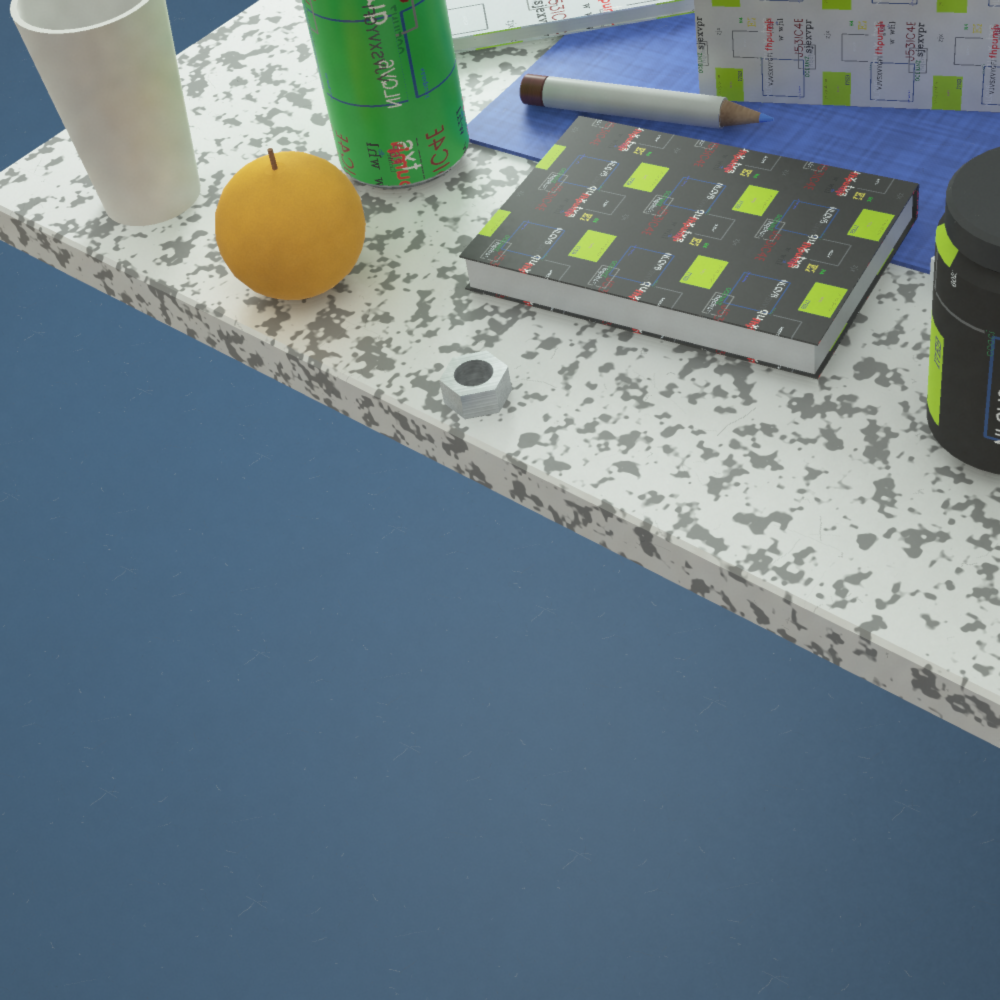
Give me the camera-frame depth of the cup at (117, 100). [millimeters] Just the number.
817
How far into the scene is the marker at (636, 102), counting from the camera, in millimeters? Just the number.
868
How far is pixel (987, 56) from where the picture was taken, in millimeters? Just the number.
822
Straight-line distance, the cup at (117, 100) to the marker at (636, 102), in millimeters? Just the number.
250
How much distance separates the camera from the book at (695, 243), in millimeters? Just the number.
771
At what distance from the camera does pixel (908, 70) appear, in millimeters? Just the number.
839
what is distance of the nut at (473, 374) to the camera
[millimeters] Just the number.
754
